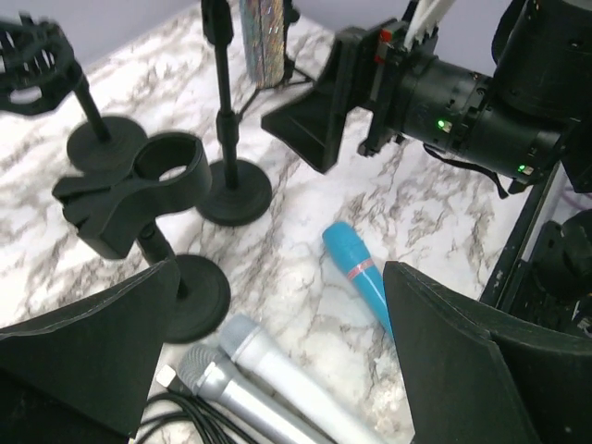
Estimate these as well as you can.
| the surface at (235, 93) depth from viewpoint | 61.2 cm |
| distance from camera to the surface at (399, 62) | 23.1 cm |
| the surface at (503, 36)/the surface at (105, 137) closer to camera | the surface at (503, 36) |
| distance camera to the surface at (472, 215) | 54.0 cm |
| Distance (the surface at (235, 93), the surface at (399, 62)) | 43.5 cm |
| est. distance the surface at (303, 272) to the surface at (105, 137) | 33.7 cm |
